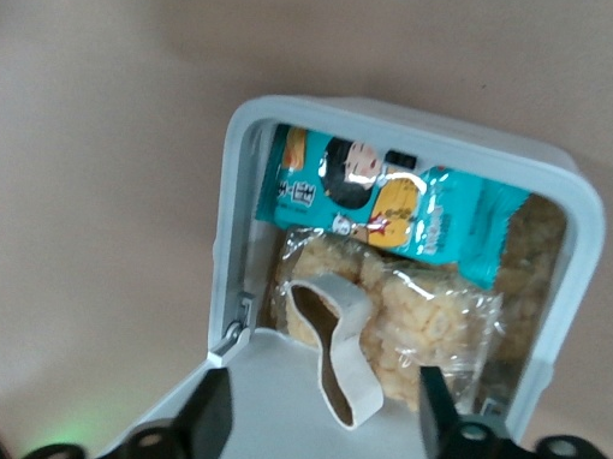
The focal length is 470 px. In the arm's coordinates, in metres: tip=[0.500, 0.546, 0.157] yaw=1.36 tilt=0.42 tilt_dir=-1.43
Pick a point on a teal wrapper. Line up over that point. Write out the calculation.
Teal wrapper: at (430, 214)
Where the gripper would land: (377, 317)
Error right in the picture ≈ 0.025 m
Error up in the picture ≈ 0.052 m
Picture right, in the arm's axes = (cos(yaw), sin(yaw)) = (cos(1.36), sin(1.36)) = (0.209, 0.978)
Picture up, in the arm's axes = (-sin(yaw), cos(yaw)) = (-0.978, 0.209)
Move = error right * picture right + error up * picture up = 0.025 * (0.209, 0.978) + 0.052 * (-0.978, 0.209) = (-0.046, 0.035) m
Goal = tip + move = (0.500, 0.546) + (-0.046, 0.035) = (0.454, 0.581) m
Distance to move = sqrt((-0.046)^2 + 0.035^2) = 0.058 m
Lined up before the move (within 0.02 m)? 0.058 >= 0.02, so no
